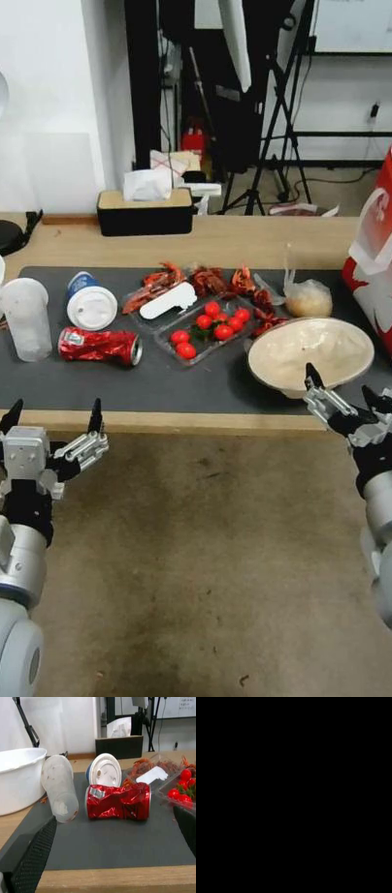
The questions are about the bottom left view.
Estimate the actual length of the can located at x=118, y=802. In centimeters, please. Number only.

12.6

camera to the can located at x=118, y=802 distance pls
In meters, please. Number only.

0.296

